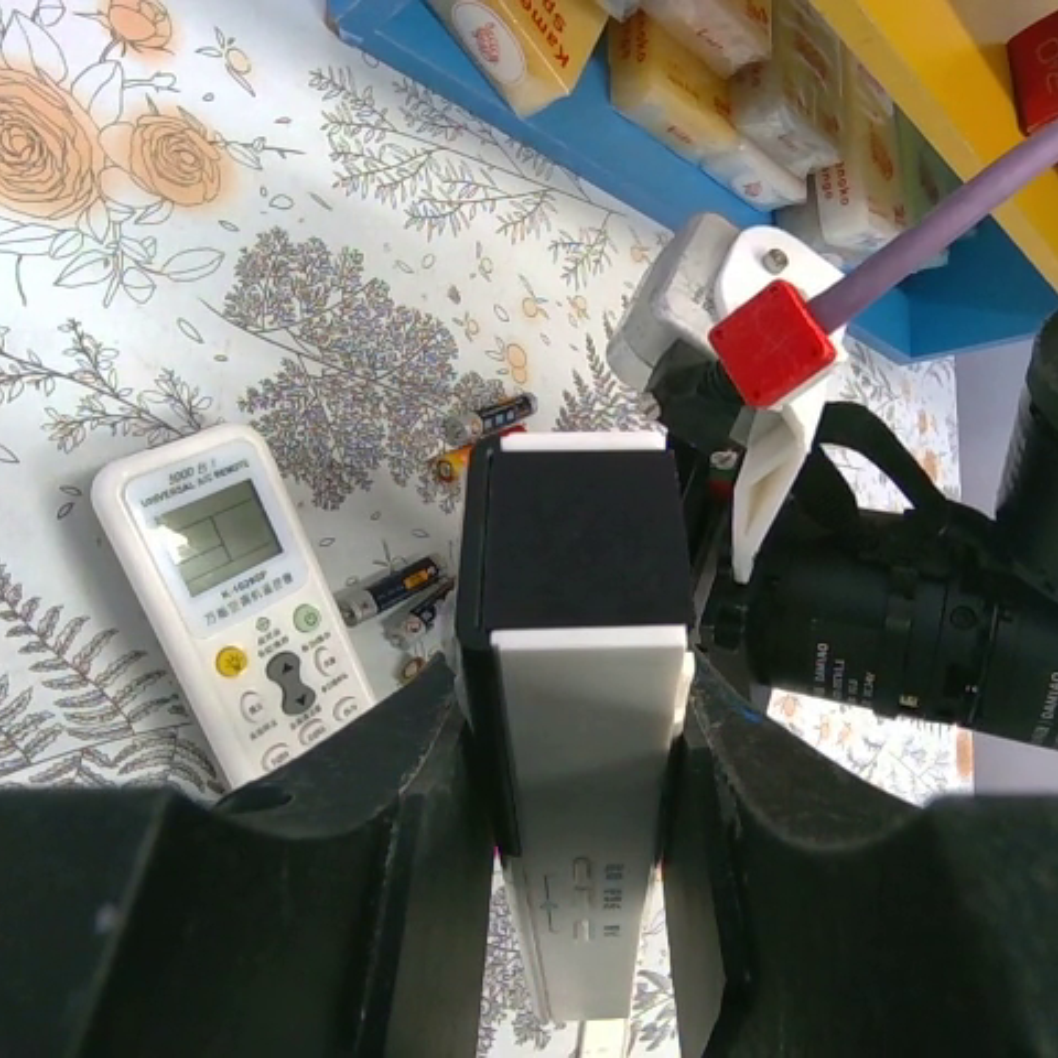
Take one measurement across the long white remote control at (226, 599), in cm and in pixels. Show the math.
Real span ≈ 4.6 cm
Edges: (158, 633), (312, 557)
Span in pixels = √((312 − 158)² + (633 − 557)²) = 172 px
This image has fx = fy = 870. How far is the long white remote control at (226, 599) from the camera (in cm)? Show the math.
Depth = focal length × real span / span in pixels = 870 × 4.6 / 172 = 23.3 cm
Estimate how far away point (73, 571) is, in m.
0.222
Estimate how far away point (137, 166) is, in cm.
24.3
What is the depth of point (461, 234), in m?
0.335
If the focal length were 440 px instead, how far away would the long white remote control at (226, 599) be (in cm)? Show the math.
Depth = focal length × real span / span in pixels = 440 × 4.6 / 172 = 11.8 cm
